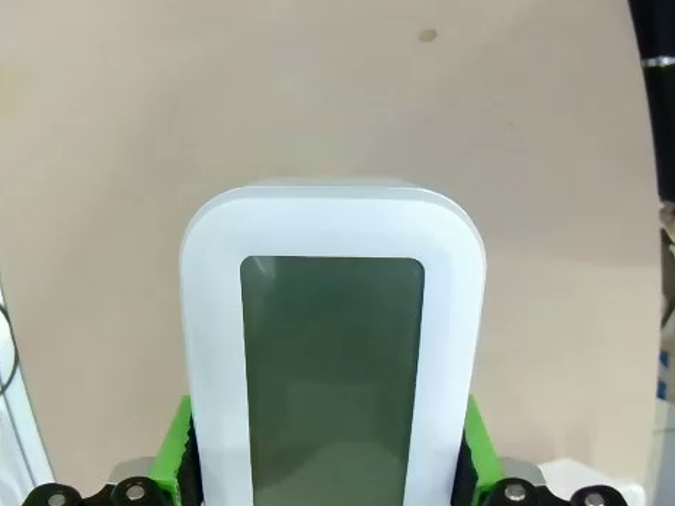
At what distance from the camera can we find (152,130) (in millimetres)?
358

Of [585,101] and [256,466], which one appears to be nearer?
[256,466]

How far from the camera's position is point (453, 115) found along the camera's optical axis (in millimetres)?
409

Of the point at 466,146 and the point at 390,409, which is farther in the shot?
the point at 466,146

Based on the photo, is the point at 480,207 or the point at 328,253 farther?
the point at 480,207

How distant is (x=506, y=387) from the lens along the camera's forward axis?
0.45m

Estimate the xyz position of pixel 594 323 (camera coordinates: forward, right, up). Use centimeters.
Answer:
(46.6, 24.8, -6.6)

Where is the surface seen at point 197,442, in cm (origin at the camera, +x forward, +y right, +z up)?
(11.1, -3.1, -4.3)

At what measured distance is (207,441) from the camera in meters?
0.11

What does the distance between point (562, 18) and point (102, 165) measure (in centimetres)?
41.4

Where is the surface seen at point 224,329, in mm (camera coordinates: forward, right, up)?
(105, -23, -16)

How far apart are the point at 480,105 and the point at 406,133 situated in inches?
2.81

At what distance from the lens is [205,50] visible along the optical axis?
361 millimetres

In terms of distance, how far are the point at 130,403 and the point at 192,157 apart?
0.19 metres

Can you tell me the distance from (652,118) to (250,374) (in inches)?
23.92

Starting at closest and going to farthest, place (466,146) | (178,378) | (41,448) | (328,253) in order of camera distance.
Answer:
(328,253)
(178,378)
(466,146)
(41,448)

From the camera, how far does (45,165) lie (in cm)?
34.2

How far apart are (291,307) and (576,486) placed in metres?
0.42

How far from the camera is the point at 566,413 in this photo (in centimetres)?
47.1

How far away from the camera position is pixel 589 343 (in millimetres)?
468

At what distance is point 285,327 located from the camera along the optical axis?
4.17 inches

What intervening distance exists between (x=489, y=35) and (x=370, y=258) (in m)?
0.38

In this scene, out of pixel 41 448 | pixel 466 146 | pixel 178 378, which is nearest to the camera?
pixel 178 378
